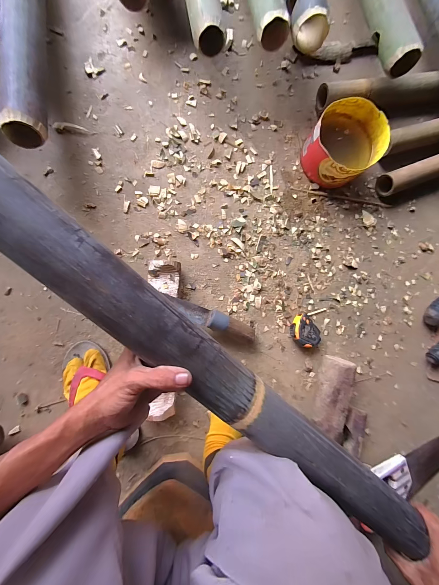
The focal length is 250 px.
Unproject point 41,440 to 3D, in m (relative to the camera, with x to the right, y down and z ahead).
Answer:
(-0.164, 0.136, 0.232)

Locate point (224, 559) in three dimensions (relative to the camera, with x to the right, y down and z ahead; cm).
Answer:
(0.3, 19.3, 18.2)

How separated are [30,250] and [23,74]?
39.0 centimetres

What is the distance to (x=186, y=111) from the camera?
564mm

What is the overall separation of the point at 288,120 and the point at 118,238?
1.573 ft

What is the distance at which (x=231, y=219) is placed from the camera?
0.569m

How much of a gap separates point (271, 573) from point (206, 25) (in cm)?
68.0

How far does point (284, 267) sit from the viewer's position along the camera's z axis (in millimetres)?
583

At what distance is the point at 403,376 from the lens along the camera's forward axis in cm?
59.2

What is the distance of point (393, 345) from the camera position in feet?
1.950

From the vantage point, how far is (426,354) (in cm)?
58.5

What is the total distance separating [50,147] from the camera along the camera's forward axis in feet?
1.709

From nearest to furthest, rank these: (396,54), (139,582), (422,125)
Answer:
(139,582) < (396,54) < (422,125)

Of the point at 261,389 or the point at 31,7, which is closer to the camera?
the point at 261,389

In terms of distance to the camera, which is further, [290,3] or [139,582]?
[290,3]

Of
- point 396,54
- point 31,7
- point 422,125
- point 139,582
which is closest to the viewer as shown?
point 139,582

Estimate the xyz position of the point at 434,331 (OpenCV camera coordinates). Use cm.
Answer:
(51.4, 9.2, 59.9)

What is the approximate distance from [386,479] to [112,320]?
2.223 ft

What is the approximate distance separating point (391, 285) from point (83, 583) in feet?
2.290

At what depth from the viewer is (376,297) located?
59.9 centimetres

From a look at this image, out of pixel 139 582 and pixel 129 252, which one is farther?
pixel 129 252

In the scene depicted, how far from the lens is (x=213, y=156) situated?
56.8 cm

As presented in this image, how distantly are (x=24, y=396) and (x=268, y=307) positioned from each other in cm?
54.3
